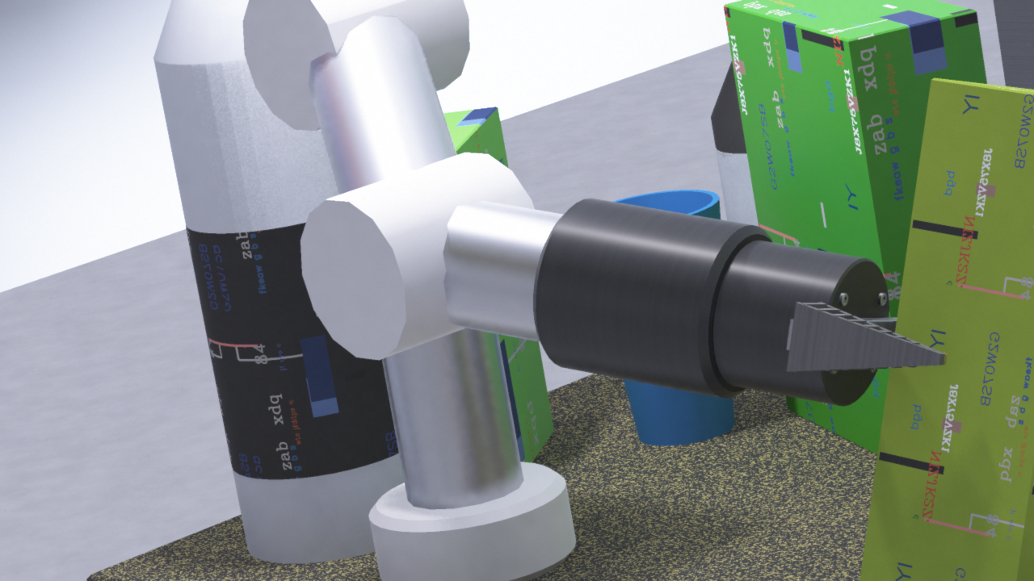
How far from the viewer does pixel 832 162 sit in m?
1.928

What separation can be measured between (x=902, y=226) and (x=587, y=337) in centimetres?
27.9

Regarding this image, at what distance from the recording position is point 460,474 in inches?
73.41

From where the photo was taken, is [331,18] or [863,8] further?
[863,8]

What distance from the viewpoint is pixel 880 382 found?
76.20 inches

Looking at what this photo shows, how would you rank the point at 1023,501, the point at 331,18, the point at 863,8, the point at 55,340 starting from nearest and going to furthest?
the point at 1023,501, the point at 331,18, the point at 863,8, the point at 55,340

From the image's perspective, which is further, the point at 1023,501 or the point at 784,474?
the point at 784,474

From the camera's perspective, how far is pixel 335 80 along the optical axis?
70.91 inches

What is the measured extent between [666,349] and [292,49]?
0.897 feet

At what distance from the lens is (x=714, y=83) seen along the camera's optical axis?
7.585 meters

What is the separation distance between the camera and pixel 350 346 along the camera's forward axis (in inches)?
68.01

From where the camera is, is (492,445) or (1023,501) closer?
(1023,501)

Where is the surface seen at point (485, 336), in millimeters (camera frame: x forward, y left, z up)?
(1862, 14, -20)

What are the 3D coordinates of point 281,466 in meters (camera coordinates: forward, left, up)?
(1.939, 0.105, -0.079)

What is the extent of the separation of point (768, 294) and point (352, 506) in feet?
1.208

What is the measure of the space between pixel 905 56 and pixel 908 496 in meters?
0.343

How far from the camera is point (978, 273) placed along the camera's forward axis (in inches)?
62.04

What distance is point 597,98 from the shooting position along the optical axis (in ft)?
25.029

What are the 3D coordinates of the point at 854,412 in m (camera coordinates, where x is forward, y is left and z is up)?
(1.976, -0.154, -0.056)

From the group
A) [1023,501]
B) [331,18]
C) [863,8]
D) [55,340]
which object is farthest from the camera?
[55,340]

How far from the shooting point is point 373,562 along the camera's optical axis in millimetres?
1933

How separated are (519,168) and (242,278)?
17.240ft

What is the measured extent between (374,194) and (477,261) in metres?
0.051
